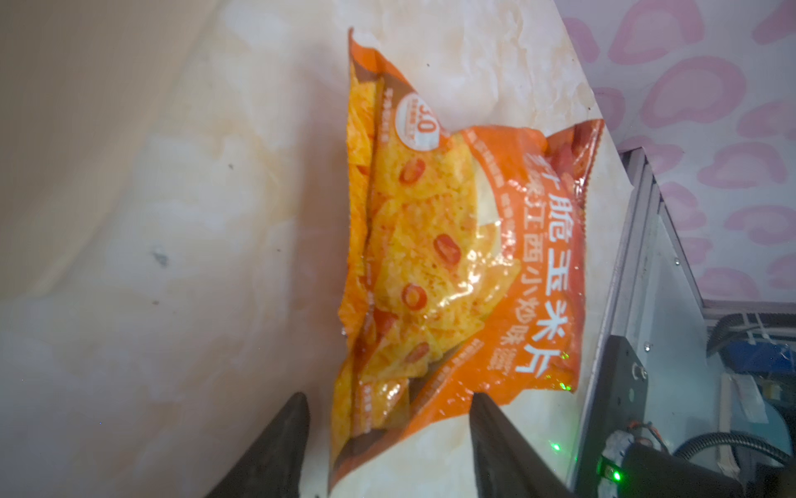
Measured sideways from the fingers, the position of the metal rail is 270mm to the right.
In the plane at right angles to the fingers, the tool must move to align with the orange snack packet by 19mm to the right and 54mm up.
